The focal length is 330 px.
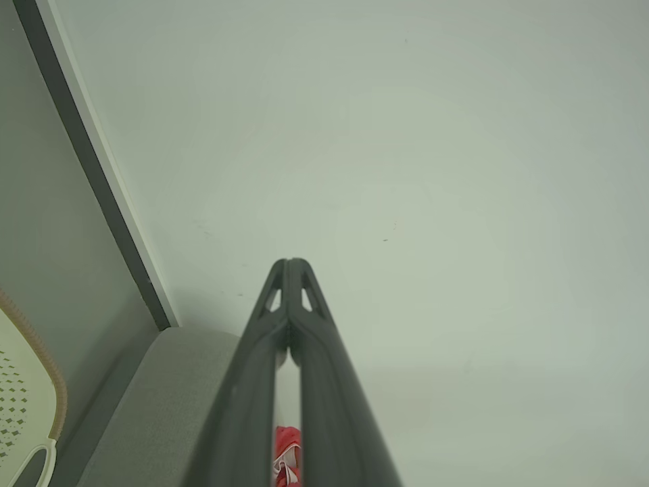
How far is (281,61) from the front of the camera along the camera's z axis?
0.50 metres

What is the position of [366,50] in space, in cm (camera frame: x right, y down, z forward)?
(6.2, -28.7, 50.5)

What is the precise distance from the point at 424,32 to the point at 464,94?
0.361 feet

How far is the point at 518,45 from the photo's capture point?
1.646 feet

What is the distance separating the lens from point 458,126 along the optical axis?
554 millimetres

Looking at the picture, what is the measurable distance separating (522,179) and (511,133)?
78mm

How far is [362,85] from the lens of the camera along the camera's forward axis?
1.740 feet

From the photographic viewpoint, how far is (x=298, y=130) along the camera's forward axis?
0.56m

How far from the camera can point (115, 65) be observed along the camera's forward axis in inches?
19.19

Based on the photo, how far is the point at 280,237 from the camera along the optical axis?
0.66 metres

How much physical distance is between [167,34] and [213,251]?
15.24 inches

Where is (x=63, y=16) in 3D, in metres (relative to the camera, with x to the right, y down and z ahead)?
(-0.391, -0.346, 0.448)

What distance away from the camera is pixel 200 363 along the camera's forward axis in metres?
0.61

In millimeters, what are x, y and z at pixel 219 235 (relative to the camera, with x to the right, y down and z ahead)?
(-215, -16, 654)

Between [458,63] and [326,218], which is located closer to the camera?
[458,63]

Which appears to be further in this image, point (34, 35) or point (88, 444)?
point (88, 444)

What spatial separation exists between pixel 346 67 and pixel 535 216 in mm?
400

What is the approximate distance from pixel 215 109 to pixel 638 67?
625 mm

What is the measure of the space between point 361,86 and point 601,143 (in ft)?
1.22

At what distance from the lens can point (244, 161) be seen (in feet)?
1.91
